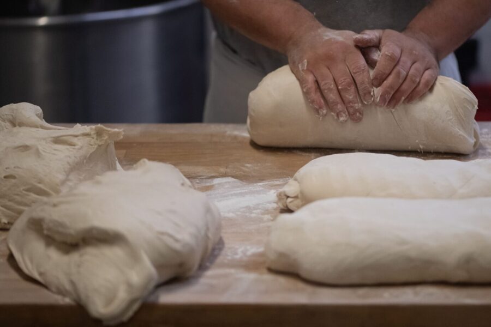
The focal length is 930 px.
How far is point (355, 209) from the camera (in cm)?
129.7
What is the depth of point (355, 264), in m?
1.247
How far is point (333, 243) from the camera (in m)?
1.255
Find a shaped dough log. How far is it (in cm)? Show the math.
Location: (375, 126)
Endpoints: (249, 115), (477, 125)
Apparent size = √((477 - 249)² + (125 - 115)²) = 228 px
Physical size ≈ 40.0 cm
Distance = focal length × physical size / apparent size = 930 × 40.0 / 228 = 163.2 cm
